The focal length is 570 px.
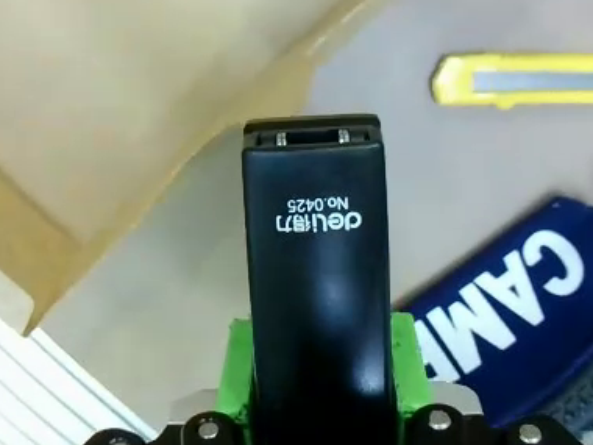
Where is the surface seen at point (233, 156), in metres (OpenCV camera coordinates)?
(-0.028, -0.029, 0.250)

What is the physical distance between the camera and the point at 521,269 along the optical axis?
0.863 feet

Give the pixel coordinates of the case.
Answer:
[540,299]

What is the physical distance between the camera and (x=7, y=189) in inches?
8.92

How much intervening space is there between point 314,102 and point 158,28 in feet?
0.246

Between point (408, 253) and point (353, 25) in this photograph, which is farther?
point (408, 253)

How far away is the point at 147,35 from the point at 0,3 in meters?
0.069

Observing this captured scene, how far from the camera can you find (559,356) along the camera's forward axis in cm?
23.0

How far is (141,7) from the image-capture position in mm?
222

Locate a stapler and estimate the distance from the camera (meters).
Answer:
[317,281], 0.107 meters

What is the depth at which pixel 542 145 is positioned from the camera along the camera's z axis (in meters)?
0.267

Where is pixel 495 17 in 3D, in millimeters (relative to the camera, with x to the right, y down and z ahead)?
(93, -95, 242)

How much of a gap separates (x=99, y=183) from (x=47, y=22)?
0.076m

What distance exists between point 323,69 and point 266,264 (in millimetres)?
155

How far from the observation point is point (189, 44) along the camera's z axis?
23.1cm

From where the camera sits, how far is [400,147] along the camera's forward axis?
0.258m

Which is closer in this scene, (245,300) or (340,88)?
(340,88)

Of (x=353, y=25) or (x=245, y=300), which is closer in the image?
(x=353, y=25)

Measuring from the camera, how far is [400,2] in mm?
235
